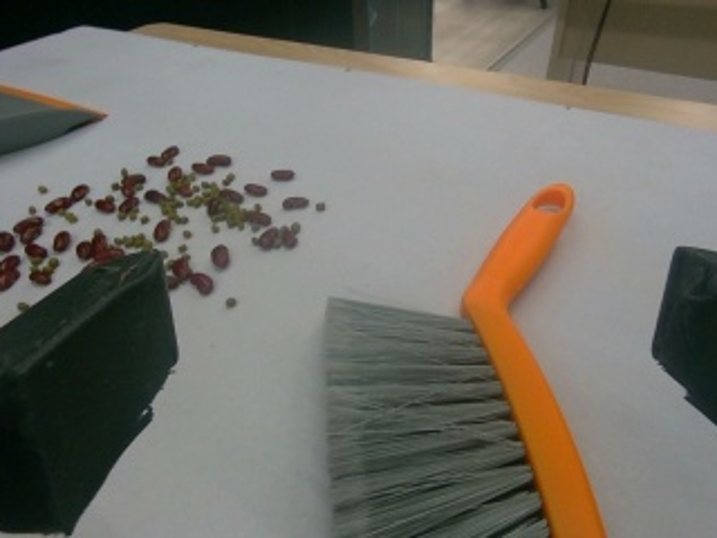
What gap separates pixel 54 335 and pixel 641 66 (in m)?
1.55

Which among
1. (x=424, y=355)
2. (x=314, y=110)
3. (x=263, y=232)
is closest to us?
(x=424, y=355)

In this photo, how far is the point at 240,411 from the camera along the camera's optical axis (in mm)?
189

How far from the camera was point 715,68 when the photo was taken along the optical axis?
46.04 inches

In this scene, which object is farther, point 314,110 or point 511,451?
point 314,110

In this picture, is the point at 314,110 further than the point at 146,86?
No

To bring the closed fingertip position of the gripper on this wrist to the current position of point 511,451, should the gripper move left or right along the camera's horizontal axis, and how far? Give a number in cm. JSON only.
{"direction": "right", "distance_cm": 3.8}

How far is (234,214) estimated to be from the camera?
28.6 centimetres

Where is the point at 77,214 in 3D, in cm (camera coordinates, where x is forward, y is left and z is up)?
(30.2, 17.1, 3.3)

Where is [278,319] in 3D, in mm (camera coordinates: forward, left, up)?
(224, 36, -23)

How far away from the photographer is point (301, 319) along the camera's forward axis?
223mm

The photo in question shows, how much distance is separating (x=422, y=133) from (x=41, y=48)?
48.4 cm

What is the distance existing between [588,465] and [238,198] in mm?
230

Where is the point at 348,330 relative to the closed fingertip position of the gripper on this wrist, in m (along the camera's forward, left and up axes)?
(0.096, 0.017, -0.020)

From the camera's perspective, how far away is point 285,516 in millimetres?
158

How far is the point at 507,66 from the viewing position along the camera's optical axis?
223.8 centimetres

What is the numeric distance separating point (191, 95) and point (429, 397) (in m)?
0.37

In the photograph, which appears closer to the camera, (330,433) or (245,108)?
(330,433)

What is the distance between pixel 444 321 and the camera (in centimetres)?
20.5

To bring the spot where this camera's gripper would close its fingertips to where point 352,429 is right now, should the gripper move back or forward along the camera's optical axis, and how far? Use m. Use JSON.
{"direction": "forward", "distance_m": 0.062}

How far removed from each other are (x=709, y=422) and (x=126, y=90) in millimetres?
491

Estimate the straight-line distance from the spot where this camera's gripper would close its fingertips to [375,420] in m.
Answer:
0.08

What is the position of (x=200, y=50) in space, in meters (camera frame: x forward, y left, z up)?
(0.527, 0.169, 0.235)

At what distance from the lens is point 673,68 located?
122.5cm

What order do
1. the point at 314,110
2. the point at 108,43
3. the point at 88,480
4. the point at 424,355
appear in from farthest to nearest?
the point at 108,43, the point at 314,110, the point at 424,355, the point at 88,480

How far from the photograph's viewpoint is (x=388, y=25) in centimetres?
171.6

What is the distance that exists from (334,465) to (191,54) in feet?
1.59
